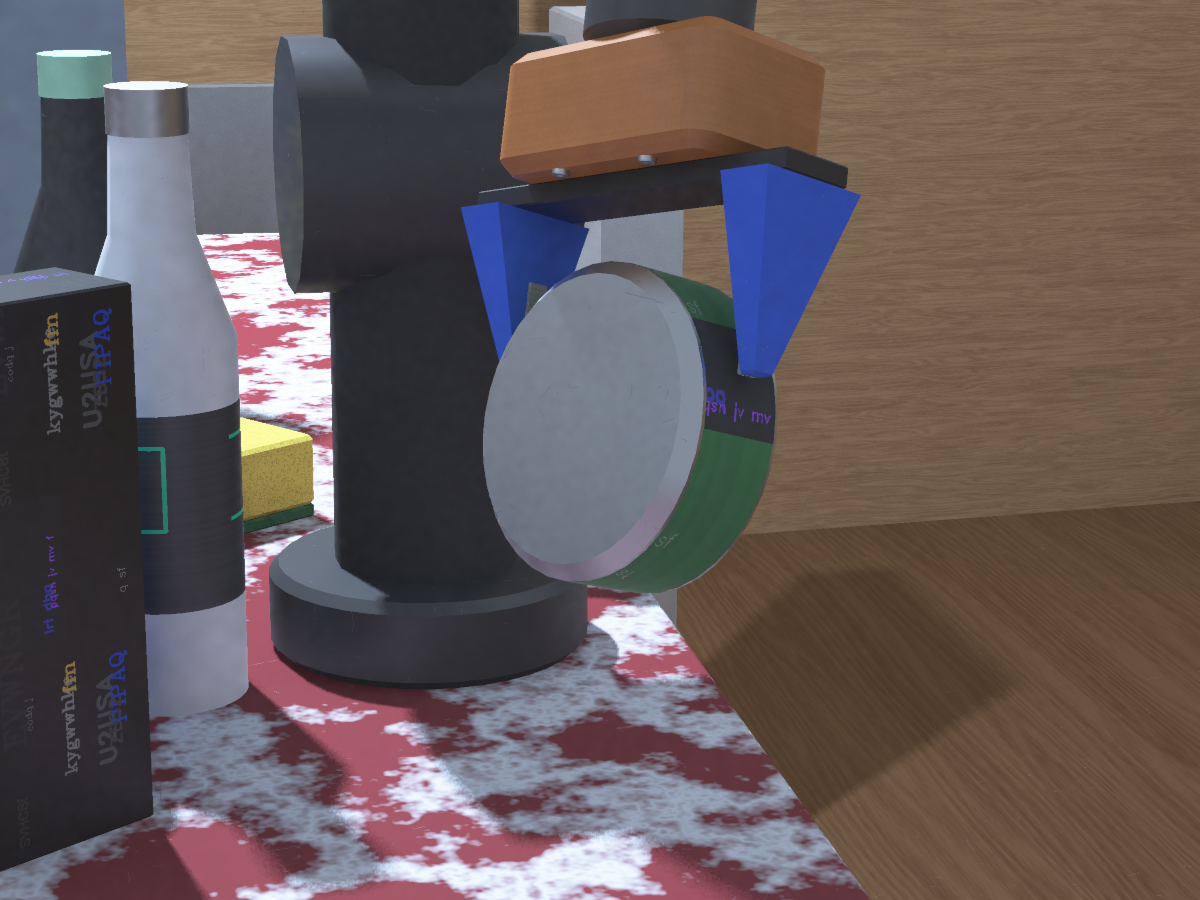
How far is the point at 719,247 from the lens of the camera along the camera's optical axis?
4013 millimetres

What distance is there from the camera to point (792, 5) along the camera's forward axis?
394.4cm

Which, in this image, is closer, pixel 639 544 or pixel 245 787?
pixel 639 544

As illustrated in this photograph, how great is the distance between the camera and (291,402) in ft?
4.51

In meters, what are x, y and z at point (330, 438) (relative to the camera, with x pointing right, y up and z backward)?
(-0.147, 0.006, -1.296)

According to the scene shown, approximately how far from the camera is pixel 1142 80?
4.15 meters

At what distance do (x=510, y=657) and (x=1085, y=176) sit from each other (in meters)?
3.41

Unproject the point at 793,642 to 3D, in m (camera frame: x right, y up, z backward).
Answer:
(0.293, -0.291, -3.606)

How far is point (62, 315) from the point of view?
73.6cm

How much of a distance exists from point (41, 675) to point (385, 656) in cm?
18.5

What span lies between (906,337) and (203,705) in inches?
131.40

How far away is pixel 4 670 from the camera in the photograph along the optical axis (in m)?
0.74

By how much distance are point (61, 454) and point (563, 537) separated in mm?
205

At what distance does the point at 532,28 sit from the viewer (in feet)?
12.58

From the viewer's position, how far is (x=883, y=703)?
3.36m

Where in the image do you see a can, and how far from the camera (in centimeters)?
(627,431), 60.6 centimeters

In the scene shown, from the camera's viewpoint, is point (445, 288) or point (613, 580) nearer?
point (613, 580)

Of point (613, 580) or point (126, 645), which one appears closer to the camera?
point (613, 580)
